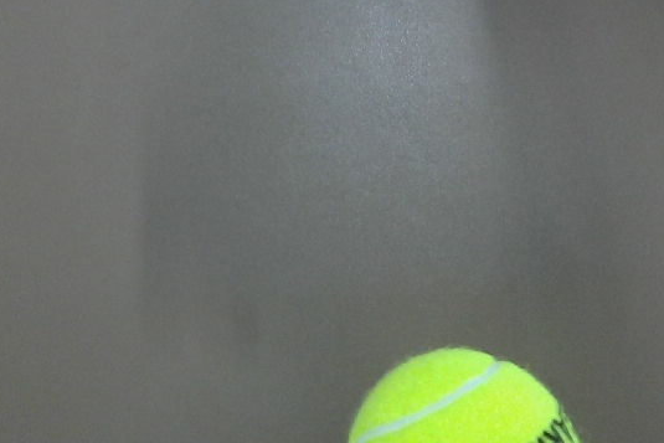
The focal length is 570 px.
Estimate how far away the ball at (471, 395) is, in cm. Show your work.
Physical span ~ 5.2 cm
Endpoints: (367, 395), (551, 395)
Span in pixels = 551 - 367 = 184 px
Depth = focal length * physical span / span in pixels = 570 * 5.2 / 184 = 16.1 cm
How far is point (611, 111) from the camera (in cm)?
23.4
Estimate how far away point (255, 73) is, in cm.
24.2
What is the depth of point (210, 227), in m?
0.223
